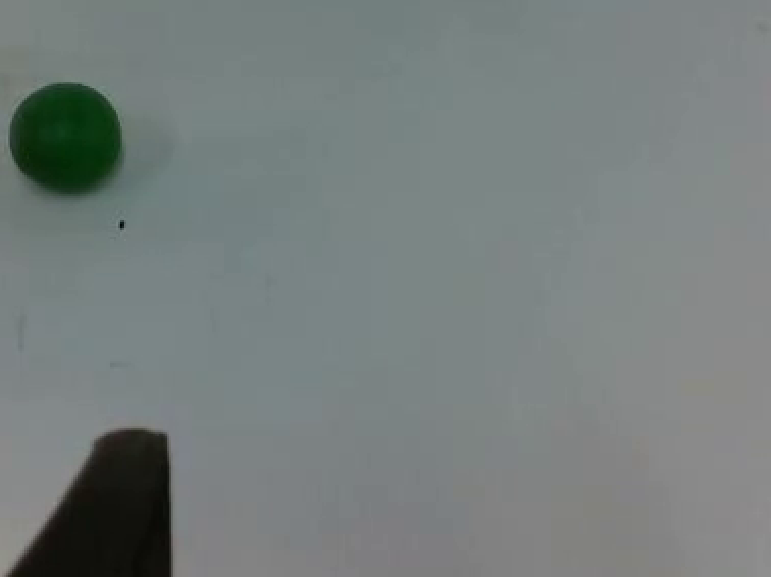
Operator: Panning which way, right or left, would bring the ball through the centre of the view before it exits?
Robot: left
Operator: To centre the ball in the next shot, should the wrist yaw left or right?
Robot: left
